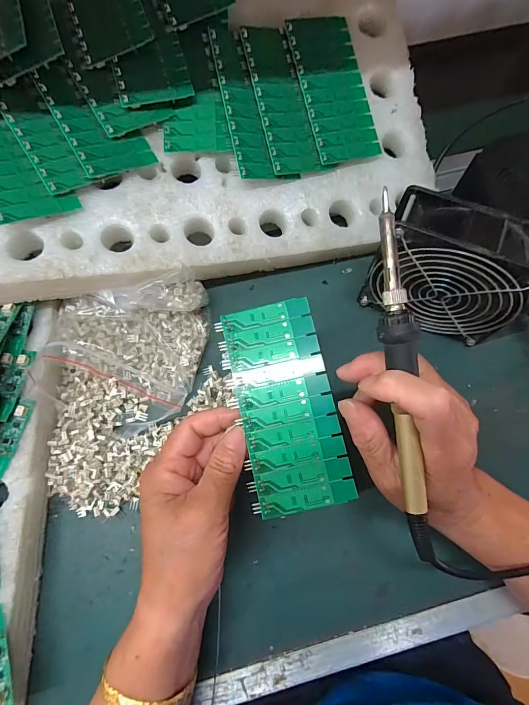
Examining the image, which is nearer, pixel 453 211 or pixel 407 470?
pixel 407 470

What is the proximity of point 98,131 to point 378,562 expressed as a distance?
0.425 meters

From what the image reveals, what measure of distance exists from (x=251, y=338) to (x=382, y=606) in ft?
0.750

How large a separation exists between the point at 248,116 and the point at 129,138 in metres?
0.107

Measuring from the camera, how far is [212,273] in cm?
34.5

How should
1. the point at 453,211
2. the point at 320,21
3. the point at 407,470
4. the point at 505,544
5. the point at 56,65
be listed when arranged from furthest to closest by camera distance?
the point at 320,21 > the point at 56,65 > the point at 453,211 > the point at 505,544 > the point at 407,470

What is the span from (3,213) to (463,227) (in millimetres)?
342

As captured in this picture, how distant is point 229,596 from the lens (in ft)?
0.923

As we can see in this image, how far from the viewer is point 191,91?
12.69 inches

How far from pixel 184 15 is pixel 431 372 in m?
0.374

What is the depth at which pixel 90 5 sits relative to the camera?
0.316 meters

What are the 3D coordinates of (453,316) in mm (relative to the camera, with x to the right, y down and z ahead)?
(162, -31, 311)

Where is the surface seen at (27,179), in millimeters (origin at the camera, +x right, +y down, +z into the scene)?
(-193, -141, 295)

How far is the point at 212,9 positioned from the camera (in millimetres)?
326

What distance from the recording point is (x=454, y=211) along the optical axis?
0.262 m

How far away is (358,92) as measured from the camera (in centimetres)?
34.9

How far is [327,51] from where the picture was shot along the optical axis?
0.345 m

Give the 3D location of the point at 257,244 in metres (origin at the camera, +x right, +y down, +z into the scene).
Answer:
(-0.007, -0.098, 0.331)

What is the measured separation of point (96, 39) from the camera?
1.031 feet

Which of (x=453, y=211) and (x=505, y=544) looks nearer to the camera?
(x=505, y=544)

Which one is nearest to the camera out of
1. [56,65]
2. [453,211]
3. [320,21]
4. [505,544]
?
[505,544]

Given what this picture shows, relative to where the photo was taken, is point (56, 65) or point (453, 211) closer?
point (453, 211)

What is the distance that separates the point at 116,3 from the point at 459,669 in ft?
2.274
